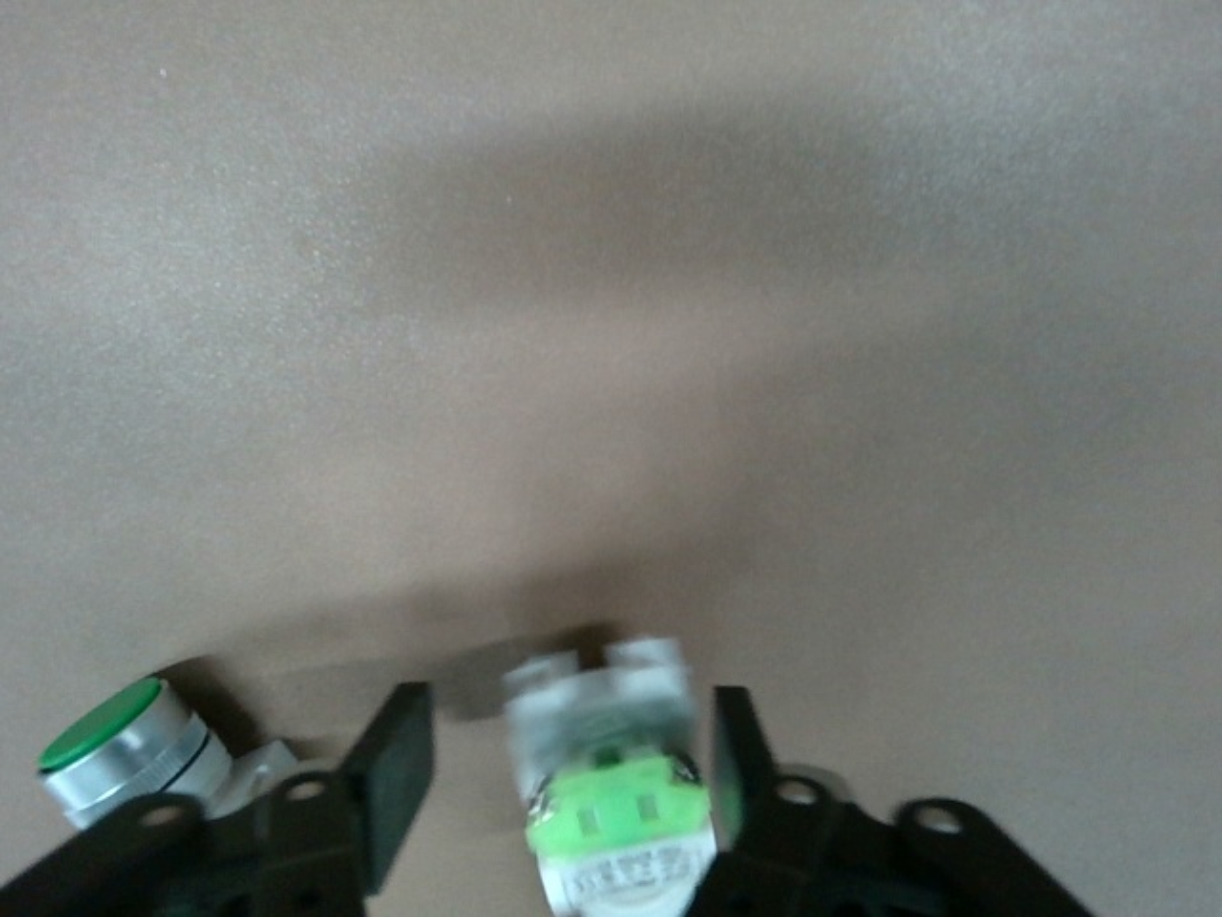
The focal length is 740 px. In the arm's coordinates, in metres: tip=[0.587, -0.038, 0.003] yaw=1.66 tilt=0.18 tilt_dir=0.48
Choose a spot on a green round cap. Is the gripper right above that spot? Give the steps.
Green round cap: pixel (100, 723)
Spot straight below the gripper: (570, 746)
Error right in the image ≈ -0.095 m
Error up in the image ≈ 0.016 m
Image right, in the arm's axes = (cos(yaw), sin(yaw)) = (cos(1.66), sin(1.66)) = (-0.089, 0.996)
Image up, in the arm's axes = (-sin(yaw), cos(yaw)) = (-0.996, -0.089)
Move = error right · image right + error up · image up = -0.095 · (-0.089, 0.996) + 0.016 · (-0.996, -0.089) = (-0.007, -0.096) m
New position = tip + move = (0.587, -0.038) + (-0.007, -0.096) = (0.580, -0.134) m
Distance to move = √((-0.007)² + (-0.096)²) = 0.096 m
Lined up (within 0.02 m)? 0.096 ≥ 0.02, so no
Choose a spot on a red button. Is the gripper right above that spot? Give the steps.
Red button: pixel (608, 791)
Spot straight below the gripper: (570, 746)
Error right in the image ≈ 0.007 m
Error up in the image ≈ 0.001 m
Image right, in the arm's axes = (cos(yaw), sin(yaw)) = (cos(1.66), sin(1.66)) = (-0.089, 0.996)
Image up, in the arm's axes = (-sin(yaw), cos(yaw)) = (-0.996, -0.089)
Move = error right · image right + error up · image up = 0.007 · (-0.089, 0.996) + 0.001 · (-0.996, -0.089) = (-0.002, 0.007) m
New position = tip + move = (0.587, -0.038) + (-0.002, 0.007) = (0.585, -0.031) m
Distance to move = √((-0.002)² + 0.007²) = 0.007 m
Lined up (within 0.02 m)? 0.007 < 0.02, so yes
